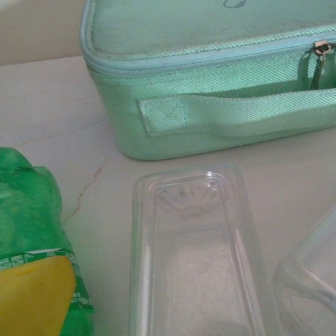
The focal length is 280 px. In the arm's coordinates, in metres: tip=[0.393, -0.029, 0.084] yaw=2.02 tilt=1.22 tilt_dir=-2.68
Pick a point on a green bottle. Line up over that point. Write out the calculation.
Green bottle: at (16, 210)
Going straight down, the gripper lands at: (216, 327)
Offset right in the picture ≈ -0.096 m
Offset up in the picture ≈ 0.040 m
Picture right, in the arm's axes = (cos(yaw), sin(yaw)) = (cos(2.02), sin(2.02)) = (-0.434, 0.901)
Picture up, in the arm's axes = (-sin(yaw), cos(yaw)) = (-0.901, -0.434)
Move = offset right * picture right + offset up * picture up = -0.096 * (-0.434, 0.901) + 0.040 * (-0.901, -0.434) = (0.006, -0.104) m
Target = tip + move = (0.393, -0.029) + (0.006, -0.104) = (0.399, -0.133) m
Distance to move = sqrt(0.006^2 + (-0.104)^2) = 0.104 m
Lined up before moving (within 0.02 m)? 0.104 >= 0.02, so no
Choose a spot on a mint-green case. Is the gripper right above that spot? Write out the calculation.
Mint-green case: at (239, 92)
Going straight down, the gripper lands at: (216, 327)
Offset right in the picture ≈ 0.022 m
Offset up in the picture ≈ 0.122 m
Picture right, in the arm's axes = (cos(yaw), sin(yaw)) = (cos(2.02), sin(2.02)) = (-0.434, 0.901)
Picture up, in the arm's axes = (-sin(yaw), cos(yaw)) = (-0.901, -0.434)
Move = offset right * picture right + offset up * picture up = 0.022 * (-0.434, 0.901) + 0.122 * (-0.901, -0.434) = (-0.119, -0.033) m
Target = tip + move = (0.393, -0.029) + (-0.119, -0.033) = (0.274, -0.062) m
Distance to move = sqrt((-0.119)^2 + (-0.033)^2) = 0.123 m
Lined up (within 0.02 m)? 0.123 >= 0.02, so no
